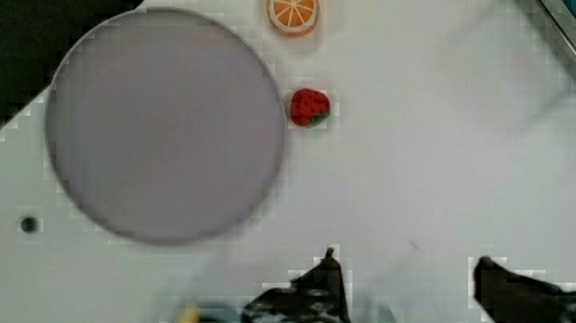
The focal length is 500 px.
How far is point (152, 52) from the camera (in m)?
0.509
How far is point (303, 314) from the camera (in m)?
0.121
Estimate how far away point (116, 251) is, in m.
0.544
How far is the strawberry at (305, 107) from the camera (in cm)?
53.8
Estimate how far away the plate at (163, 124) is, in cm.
52.7
